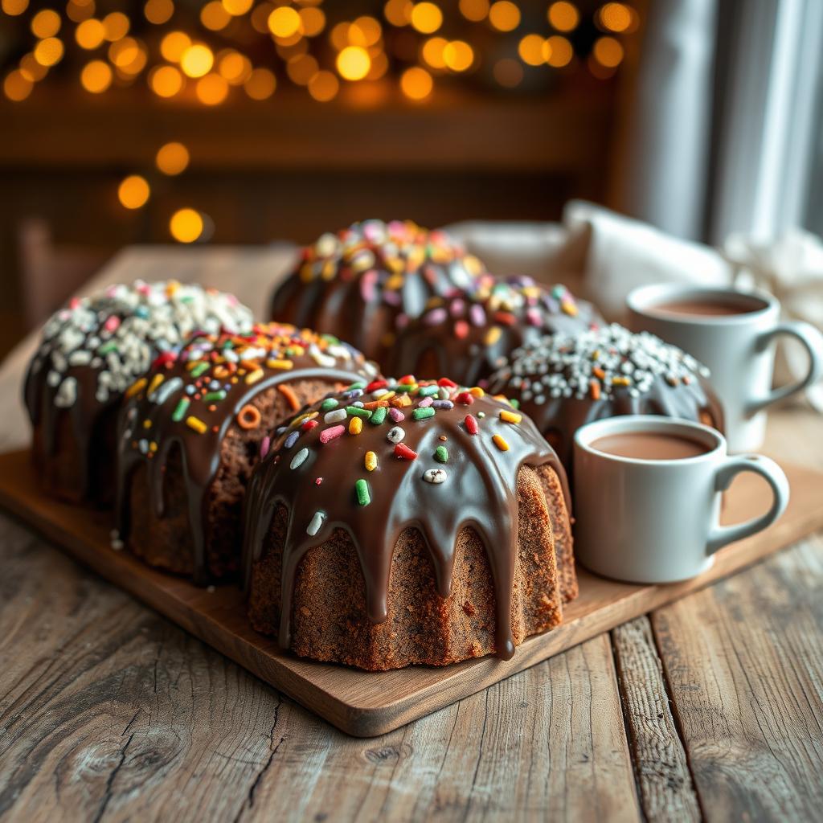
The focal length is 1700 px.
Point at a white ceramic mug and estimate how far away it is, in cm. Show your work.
Position in the image: (659, 502)
Edge pixels: (575, 513), (788, 485)
Apparent size = √((788 - 575)² + (513 - 485)²) = 215 px
Actual size ≈ 11.2 cm
Depth = focal length × actual size / apparent size = 1700 × 11.2 / 215 = 88.6 cm
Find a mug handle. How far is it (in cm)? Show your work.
Position in the image: (756, 522)
Edge pixels: (712, 554), (767, 457)
Apparent size = √((767 - 712)² + (554 - 457)²) = 112 px
Actual size ≈ 5.8 cm
Depth = focal length × actual size / apparent size = 1700 × 5.8 / 112 = 88.0 cm
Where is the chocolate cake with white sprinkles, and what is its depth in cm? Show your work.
Position in the image: (604, 382)
Edge pixels: (489, 382), (708, 382)
Apparent size = 708 - 489 = 219 px
Actual size ≈ 12.2 cm
Depth = focal length × actual size / apparent size = 1700 × 12.2 / 219 = 94.7 cm
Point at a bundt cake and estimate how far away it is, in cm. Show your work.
Position in the image: (407, 528)
Edge pixels: (243, 546), (567, 513)
Apparent size = √((567 - 243)² + (546 - 513)²) = 326 px
Actual size ≈ 15.6 cm
Depth = focal length × actual size / apparent size = 1700 × 15.6 / 326 = 81.3 cm
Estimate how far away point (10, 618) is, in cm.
90.2
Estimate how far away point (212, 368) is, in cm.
92.2
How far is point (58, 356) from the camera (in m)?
1.01
